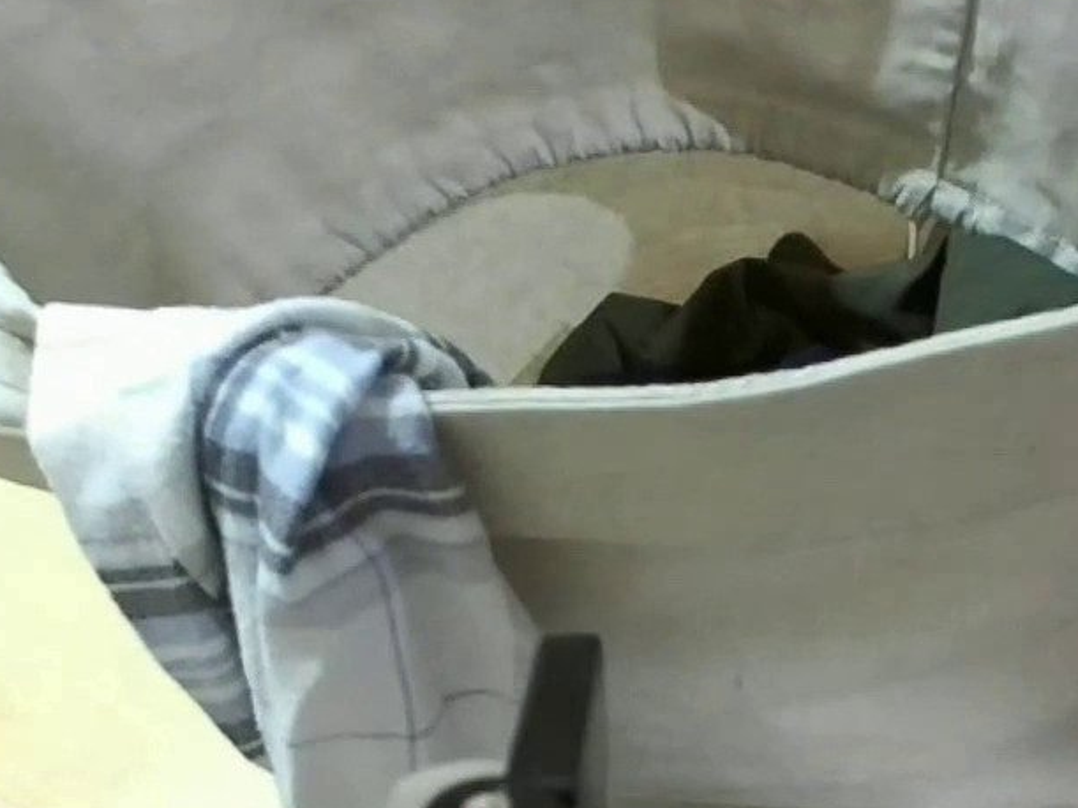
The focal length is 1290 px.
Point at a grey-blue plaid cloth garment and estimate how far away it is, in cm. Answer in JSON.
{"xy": [260, 491], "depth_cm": 25.3}
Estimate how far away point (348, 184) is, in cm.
56.0
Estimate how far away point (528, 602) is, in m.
0.311
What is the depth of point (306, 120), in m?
0.533
